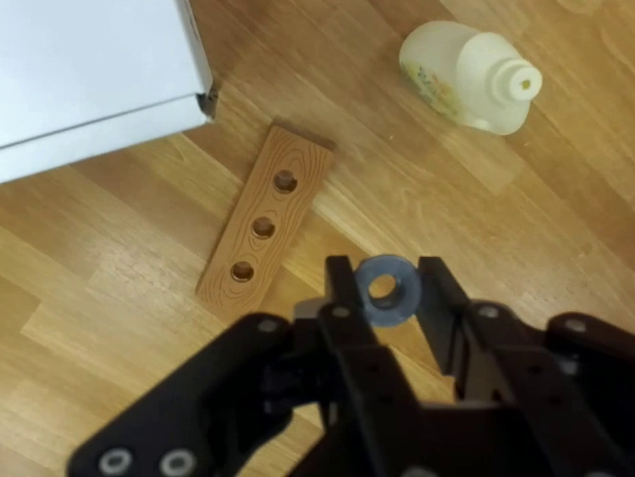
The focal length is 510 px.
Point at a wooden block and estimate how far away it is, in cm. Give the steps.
Position in the image: (273, 204)
Edges: (219, 317), (305, 136)
Apparent span = √((305 - 219)² + (317 - 136)²) = 200 px
Real span ≈ 12.4 cm
Distance = focal length × real span / apparent span = 510 × 12.4 / 200 = 31.6 cm
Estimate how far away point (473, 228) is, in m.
0.33
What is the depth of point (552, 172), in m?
0.32
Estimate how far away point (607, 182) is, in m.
0.33
